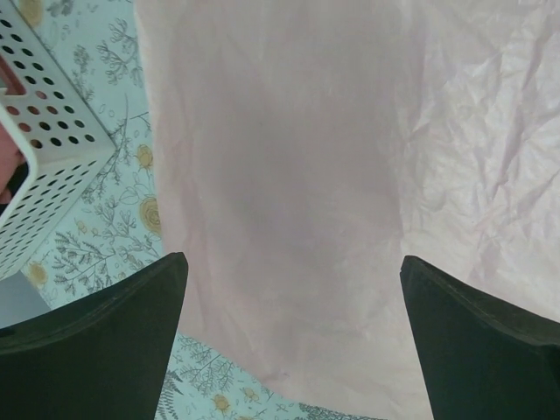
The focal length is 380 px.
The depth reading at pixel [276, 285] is 31.7 cm.
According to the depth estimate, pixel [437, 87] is 22.1 cm from the camera.
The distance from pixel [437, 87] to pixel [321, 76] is 7.4 cm.
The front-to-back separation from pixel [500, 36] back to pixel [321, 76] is 4.9 cm.
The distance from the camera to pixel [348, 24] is 23.2 cm.
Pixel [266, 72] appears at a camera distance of 26.5 cm.
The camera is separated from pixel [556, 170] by 20.7 cm.
